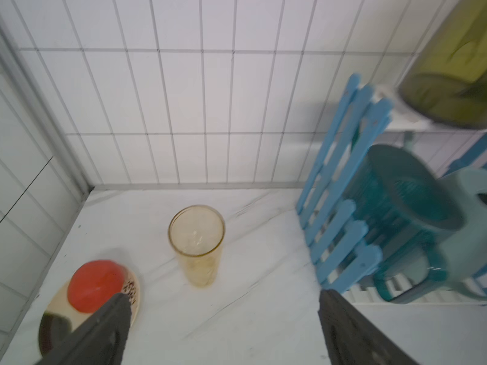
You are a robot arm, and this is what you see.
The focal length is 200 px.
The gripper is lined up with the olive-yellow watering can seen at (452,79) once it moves 28.7 centimetres to the right and 8.1 centimetres up.
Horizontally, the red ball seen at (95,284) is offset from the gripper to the left.
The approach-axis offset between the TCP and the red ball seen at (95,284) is 15.5 centimetres.
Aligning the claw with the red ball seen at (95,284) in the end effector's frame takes 18.4 centimetres to the left and 18.8 centimetres down.
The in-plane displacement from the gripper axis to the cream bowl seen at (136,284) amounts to 14.1 centimetres to the left and 23.7 centimetres down.
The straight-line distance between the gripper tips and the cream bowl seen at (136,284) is 33.7 centimetres.
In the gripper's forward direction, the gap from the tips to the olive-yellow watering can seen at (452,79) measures 20.9 centimetres.
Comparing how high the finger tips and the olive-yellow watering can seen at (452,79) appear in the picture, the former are lower.
